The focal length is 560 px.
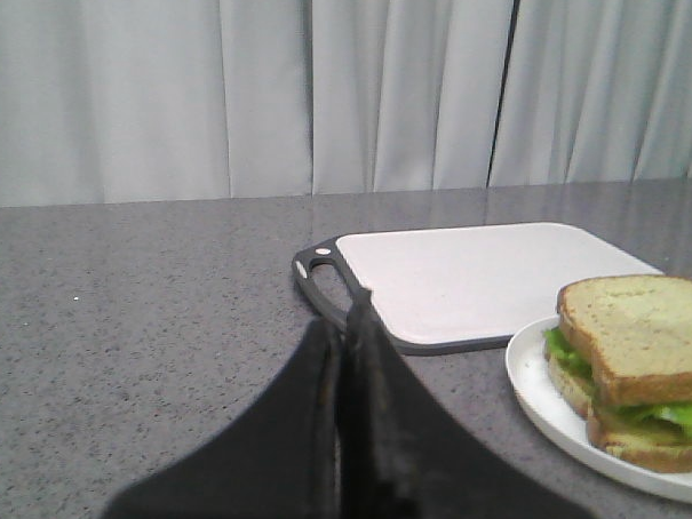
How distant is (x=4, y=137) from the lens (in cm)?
67.3

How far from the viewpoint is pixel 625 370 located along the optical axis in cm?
30.2

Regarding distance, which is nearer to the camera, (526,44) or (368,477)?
(368,477)

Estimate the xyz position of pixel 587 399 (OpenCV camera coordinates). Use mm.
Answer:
(145, 84, 344)

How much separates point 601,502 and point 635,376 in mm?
67

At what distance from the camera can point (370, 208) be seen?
0.745 metres

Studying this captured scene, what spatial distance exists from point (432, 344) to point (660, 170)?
72.7 centimetres

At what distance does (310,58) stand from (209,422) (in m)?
0.526

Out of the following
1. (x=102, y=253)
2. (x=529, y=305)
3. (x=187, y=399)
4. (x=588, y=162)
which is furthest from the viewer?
(x=588, y=162)

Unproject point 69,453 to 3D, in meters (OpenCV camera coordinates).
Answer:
(-0.155, 0.108, 0.323)

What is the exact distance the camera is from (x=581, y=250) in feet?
2.001

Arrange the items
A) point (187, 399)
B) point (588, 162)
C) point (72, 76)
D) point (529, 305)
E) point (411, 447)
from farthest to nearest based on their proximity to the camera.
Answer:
point (588, 162) → point (72, 76) → point (529, 305) → point (187, 399) → point (411, 447)

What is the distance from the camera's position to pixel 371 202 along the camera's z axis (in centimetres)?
77.2

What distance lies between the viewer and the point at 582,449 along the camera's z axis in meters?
0.306

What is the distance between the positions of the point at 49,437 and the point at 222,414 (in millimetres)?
97

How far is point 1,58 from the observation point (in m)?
0.638

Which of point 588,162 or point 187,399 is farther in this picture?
point 588,162

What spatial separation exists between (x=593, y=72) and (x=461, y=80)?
21.2 cm

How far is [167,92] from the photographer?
0.704 metres

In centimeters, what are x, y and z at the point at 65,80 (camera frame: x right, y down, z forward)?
(-33.6, -21.5, 67.2)

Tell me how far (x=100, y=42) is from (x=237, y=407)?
1.701 ft

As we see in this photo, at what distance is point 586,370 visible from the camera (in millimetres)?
356

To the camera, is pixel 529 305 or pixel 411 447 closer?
pixel 411 447
